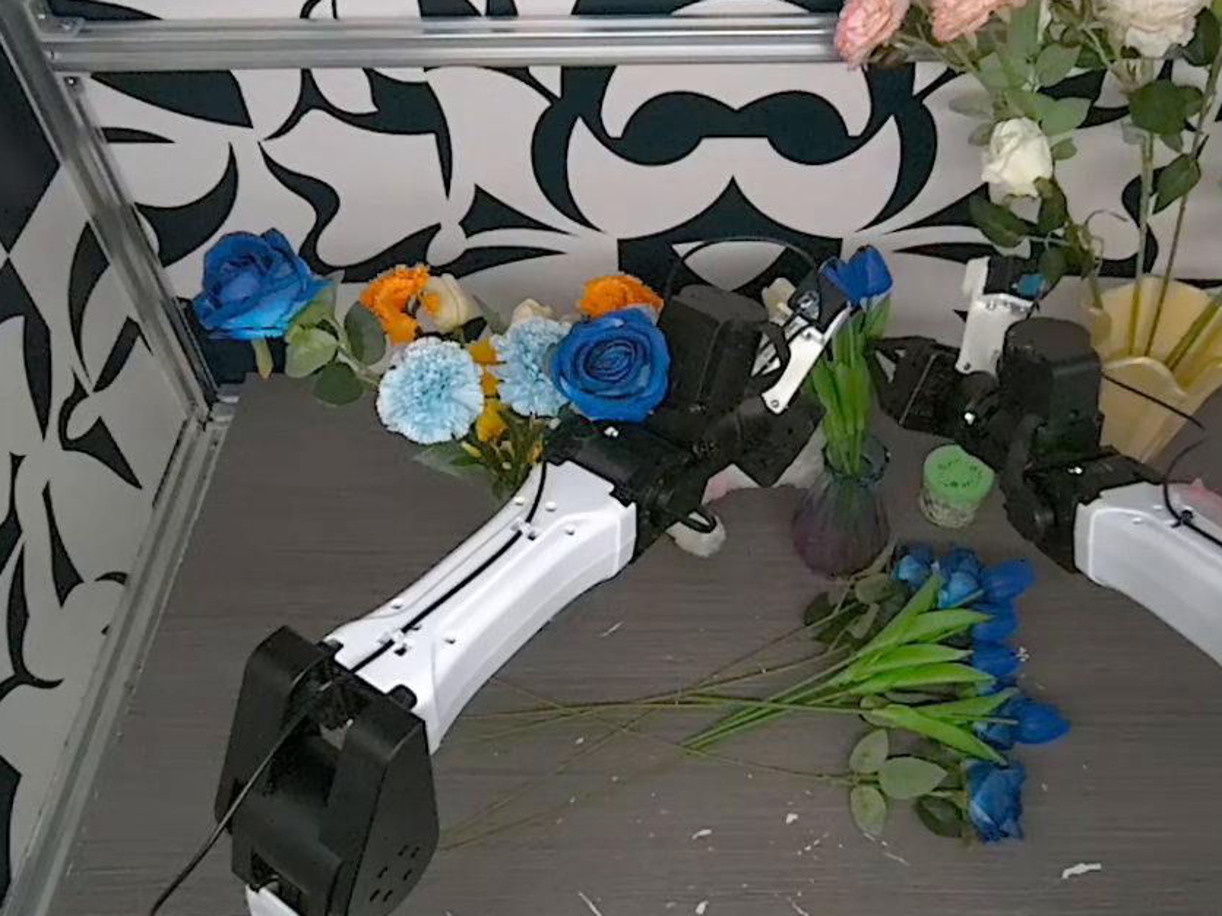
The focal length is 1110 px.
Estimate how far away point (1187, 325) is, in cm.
102.0
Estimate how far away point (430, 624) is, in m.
0.53
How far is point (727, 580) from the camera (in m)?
1.08
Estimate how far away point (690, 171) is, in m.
1.07
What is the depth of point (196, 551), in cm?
109.5
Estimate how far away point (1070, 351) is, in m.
0.72
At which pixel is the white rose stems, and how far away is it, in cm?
(1130, 43), 89.5 cm
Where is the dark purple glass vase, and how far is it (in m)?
(842, 525), 1.033 m
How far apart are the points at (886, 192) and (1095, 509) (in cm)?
51.8
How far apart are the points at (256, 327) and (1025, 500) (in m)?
0.49
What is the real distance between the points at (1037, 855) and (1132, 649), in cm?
26.3
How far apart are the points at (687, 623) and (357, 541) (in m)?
0.34
